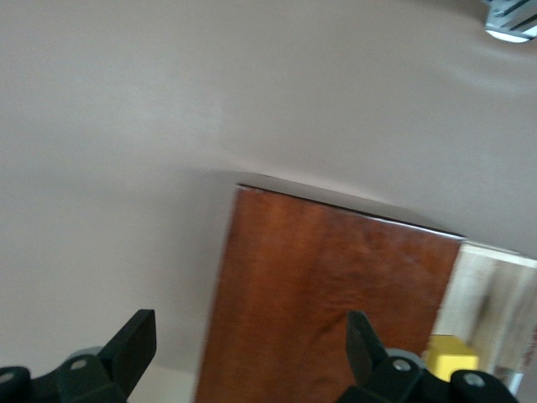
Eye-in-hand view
The arm brings its fingertips to the block at pixel (451, 358) by translating the gripper 246 millimeters to the right, 160 millimeters down and 243 millimeters forward.
